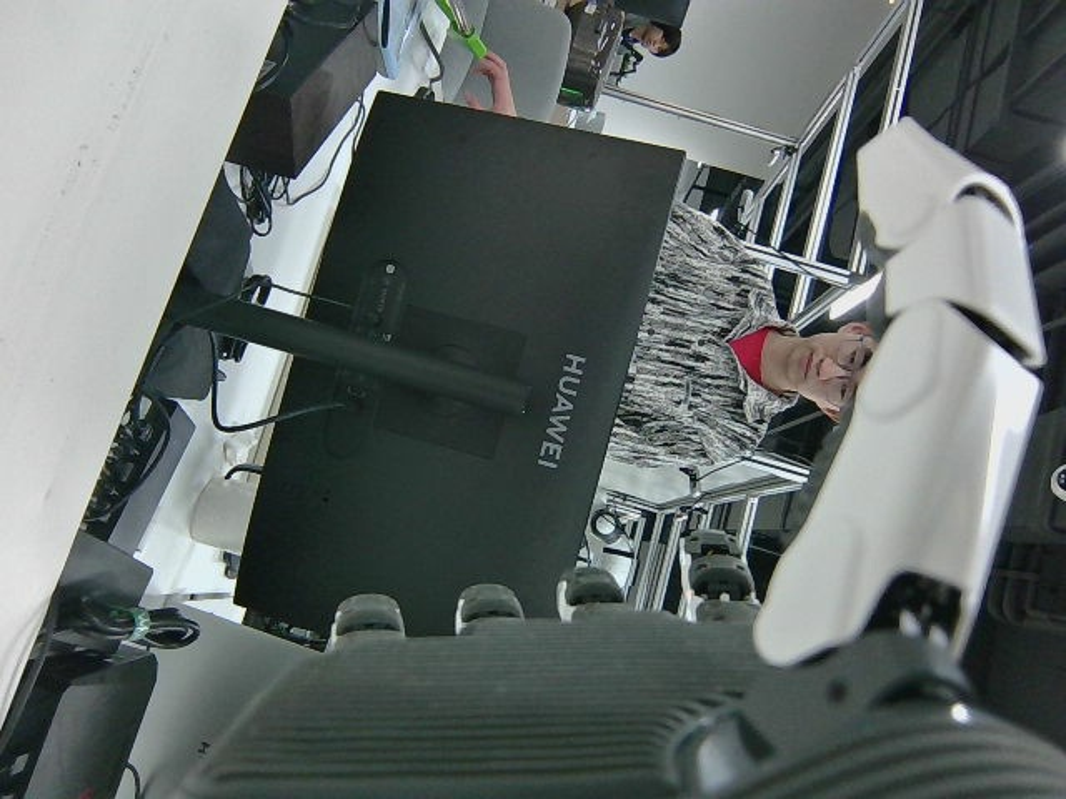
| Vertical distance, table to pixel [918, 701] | 32.2 cm |
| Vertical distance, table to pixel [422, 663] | 27.0 cm |
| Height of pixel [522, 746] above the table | 28.5 cm |
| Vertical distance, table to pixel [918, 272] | 32.2 cm |
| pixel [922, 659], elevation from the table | 32.3 cm |
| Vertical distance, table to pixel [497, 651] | 28.0 cm |
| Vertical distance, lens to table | 27.7 cm |
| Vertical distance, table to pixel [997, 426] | 32.9 cm |
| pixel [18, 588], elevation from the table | 0.0 cm |
